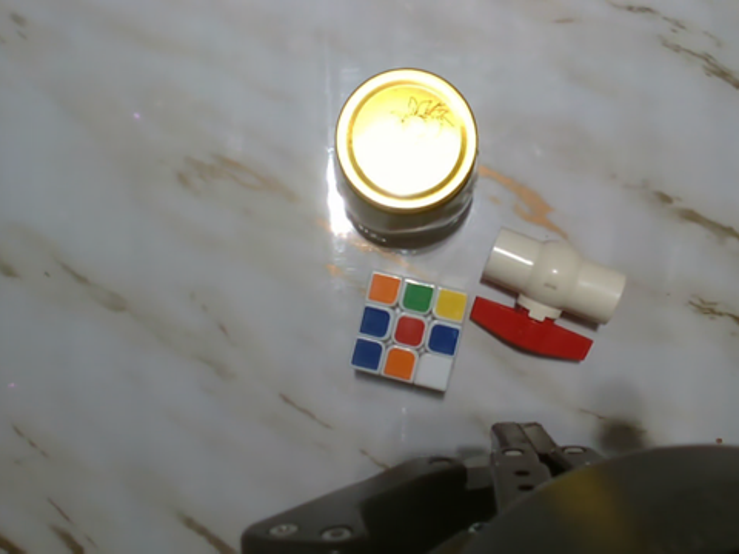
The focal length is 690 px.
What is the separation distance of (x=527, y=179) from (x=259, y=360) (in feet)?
0.65

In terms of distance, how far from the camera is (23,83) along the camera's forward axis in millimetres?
443

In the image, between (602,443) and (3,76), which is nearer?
(602,443)

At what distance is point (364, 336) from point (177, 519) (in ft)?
0.55

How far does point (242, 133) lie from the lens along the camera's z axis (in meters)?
0.44

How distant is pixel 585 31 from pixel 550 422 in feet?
0.80

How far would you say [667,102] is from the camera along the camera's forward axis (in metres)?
0.42

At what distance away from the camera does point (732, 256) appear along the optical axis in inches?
16.47

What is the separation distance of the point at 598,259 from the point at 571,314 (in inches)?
1.49

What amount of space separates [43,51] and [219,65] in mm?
109

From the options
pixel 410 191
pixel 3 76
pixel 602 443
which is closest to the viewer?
pixel 410 191

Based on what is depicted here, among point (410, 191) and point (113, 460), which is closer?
point (410, 191)

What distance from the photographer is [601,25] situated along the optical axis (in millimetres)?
429

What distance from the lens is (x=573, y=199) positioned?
0.42 m

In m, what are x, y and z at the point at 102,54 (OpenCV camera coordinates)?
(-0.165, -0.138, 0.442)

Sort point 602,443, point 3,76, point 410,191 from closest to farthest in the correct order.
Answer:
point 410,191
point 602,443
point 3,76

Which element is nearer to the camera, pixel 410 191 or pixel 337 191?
pixel 410 191

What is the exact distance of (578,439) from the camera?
16.44 inches

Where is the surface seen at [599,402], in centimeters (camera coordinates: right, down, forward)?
(14.0, 7.6, 41.8)

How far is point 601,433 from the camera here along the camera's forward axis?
0.42 metres

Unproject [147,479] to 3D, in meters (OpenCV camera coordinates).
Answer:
(-0.134, 0.122, 0.428)

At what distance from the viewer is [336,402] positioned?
42.5 cm

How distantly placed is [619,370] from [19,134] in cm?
39.6
